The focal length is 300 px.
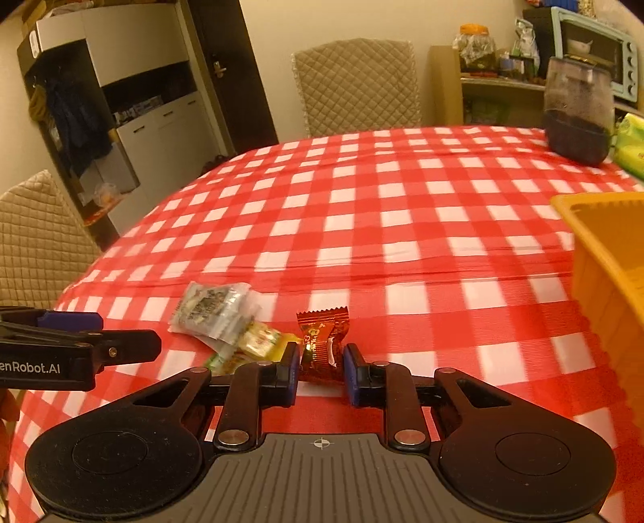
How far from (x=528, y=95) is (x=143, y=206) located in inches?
96.76

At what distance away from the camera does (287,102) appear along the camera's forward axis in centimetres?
116.5

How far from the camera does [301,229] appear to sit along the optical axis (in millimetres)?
292

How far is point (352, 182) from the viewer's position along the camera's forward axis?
345mm

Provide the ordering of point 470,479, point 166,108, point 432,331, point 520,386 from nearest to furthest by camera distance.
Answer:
point 470,479 < point 520,386 < point 432,331 < point 166,108

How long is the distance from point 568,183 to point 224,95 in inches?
124.49

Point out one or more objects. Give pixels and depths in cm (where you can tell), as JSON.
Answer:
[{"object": "red-orange candy", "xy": [322, 346], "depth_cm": 13.8}, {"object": "orange bin", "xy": [604, 258]}, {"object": "dark jar", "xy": [578, 111]}, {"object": "yellow-green candy", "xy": [258, 342], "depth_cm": 18.6}]

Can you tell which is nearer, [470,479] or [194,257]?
[470,479]

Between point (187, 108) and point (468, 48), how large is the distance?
245.6 cm

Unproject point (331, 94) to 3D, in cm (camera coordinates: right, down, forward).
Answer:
(3.5, -64.6, 92.1)

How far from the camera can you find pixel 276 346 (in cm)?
18.4

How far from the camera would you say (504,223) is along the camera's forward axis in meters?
0.24

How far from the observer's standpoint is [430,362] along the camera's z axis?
6.42 inches

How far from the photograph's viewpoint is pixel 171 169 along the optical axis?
7.158 feet

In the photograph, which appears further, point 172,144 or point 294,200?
point 172,144

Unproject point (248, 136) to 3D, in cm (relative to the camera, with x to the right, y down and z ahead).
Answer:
(-75.4, -147.6, 284.3)

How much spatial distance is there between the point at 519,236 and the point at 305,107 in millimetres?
958

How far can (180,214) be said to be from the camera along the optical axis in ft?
1.30
